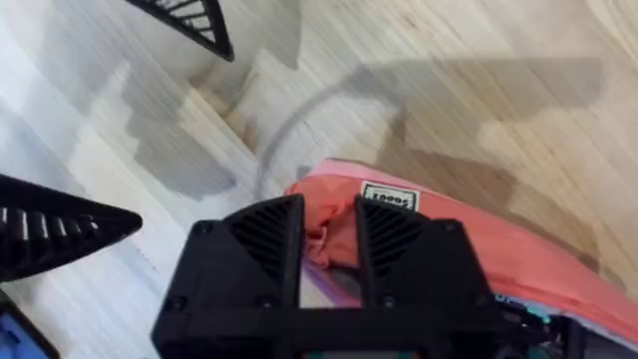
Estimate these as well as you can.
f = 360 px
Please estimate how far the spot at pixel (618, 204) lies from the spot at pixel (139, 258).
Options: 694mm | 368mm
368mm
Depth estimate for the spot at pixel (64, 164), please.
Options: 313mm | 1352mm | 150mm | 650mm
313mm
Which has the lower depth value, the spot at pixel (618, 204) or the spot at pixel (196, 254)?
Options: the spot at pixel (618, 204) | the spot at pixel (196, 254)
the spot at pixel (196, 254)
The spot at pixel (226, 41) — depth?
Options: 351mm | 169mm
169mm
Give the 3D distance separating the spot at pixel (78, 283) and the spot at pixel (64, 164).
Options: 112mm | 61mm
112mm
